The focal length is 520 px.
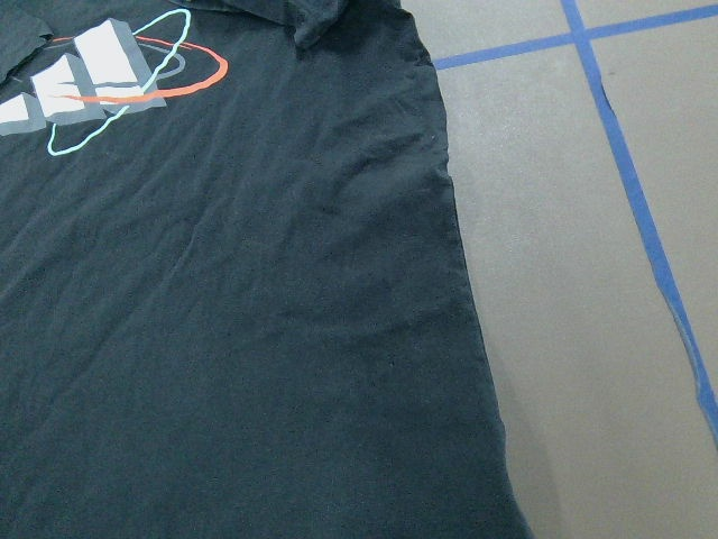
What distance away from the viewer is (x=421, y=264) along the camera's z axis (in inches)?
12.69

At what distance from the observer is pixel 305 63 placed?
40.1 cm

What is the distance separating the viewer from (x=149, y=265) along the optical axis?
0.36 metres

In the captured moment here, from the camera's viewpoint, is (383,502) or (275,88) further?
(275,88)

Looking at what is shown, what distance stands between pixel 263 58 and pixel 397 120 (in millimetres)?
129

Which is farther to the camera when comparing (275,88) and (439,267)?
(275,88)

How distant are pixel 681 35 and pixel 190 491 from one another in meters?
0.43

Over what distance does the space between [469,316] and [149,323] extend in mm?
204

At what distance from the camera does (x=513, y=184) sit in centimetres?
33.6

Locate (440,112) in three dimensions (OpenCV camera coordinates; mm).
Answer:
(56, -108, 363)

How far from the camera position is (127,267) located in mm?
357

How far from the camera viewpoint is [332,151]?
36.5 cm

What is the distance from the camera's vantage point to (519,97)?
361mm

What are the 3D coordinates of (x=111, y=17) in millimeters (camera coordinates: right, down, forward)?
(-222, -224, 462)

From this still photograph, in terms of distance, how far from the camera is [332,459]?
286 mm

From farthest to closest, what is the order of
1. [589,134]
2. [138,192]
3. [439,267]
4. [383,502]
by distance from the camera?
[138,192] > [589,134] > [439,267] > [383,502]

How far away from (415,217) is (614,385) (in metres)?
0.15

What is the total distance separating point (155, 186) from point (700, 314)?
0.36 meters

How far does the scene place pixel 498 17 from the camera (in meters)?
0.39

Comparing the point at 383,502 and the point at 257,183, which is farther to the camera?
the point at 257,183

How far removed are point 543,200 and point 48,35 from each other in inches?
17.62

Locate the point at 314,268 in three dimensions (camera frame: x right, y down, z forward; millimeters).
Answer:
(-29, 1, 334)

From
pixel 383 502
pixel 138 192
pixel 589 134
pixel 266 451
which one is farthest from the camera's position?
pixel 138 192
